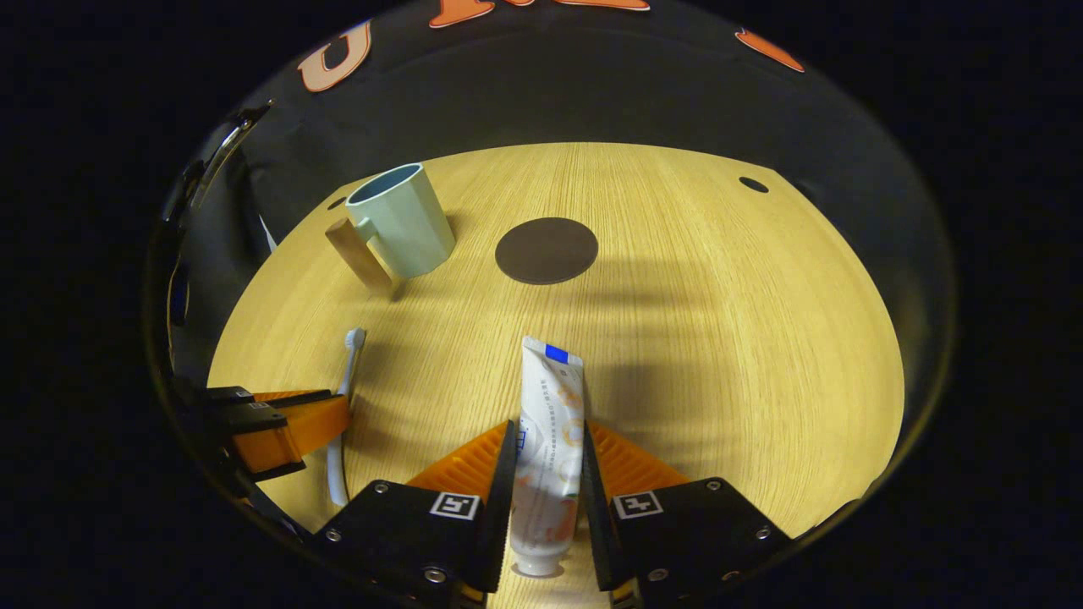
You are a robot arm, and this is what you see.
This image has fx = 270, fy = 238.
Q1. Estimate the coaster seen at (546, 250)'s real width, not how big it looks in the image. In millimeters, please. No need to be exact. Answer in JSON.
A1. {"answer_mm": 91}

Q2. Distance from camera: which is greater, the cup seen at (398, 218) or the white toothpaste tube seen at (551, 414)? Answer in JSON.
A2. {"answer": "cup"}

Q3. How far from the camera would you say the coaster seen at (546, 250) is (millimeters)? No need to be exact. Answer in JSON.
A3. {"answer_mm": 229}

